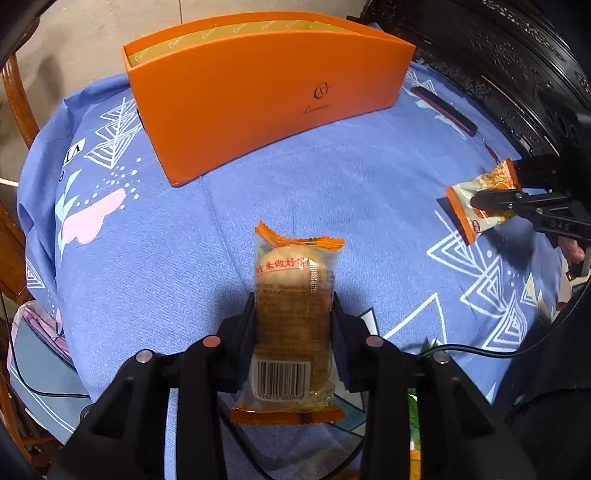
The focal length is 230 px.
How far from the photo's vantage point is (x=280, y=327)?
102 millimetres

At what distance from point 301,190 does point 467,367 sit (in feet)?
0.696

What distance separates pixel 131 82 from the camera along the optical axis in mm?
82

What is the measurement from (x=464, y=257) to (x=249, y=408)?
0.715 ft

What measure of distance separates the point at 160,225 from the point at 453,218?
28.0 centimetres

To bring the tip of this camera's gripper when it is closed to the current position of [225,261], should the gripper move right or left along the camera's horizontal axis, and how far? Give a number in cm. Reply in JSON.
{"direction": "left", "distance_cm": 4.7}

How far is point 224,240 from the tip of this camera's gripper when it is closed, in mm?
69

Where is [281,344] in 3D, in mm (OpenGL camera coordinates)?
(-5, -47, -99)

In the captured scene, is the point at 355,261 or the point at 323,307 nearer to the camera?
the point at 323,307

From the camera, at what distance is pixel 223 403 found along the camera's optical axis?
11.2cm

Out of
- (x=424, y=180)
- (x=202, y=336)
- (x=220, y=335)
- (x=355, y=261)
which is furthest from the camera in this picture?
(x=424, y=180)

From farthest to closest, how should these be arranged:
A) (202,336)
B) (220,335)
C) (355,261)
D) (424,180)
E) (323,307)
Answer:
(424,180) > (355,261) > (202,336) > (323,307) > (220,335)

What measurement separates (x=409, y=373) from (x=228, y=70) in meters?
0.194

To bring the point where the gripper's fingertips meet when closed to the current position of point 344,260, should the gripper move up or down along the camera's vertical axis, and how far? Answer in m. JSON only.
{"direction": "up", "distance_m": 0.022}

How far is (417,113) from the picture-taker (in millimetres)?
291

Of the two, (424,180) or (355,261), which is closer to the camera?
(355,261)

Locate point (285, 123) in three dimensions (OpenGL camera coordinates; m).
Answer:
(-0.006, 0.117, -0.199)

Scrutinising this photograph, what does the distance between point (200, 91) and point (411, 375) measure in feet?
0.633

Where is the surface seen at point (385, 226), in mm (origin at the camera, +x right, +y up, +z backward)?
(79, 15, -181)

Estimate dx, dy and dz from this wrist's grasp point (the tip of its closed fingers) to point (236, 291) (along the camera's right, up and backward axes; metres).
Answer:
(-0.037, 0.003, -0.016)

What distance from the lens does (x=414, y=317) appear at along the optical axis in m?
0.147

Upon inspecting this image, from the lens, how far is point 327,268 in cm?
11.3

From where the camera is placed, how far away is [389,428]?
1.59 inches

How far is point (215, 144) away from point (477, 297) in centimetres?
27.1

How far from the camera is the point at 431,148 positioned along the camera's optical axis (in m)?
0.248

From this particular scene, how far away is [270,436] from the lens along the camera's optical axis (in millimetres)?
105

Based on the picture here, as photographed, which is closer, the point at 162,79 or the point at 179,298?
the point at 162,79
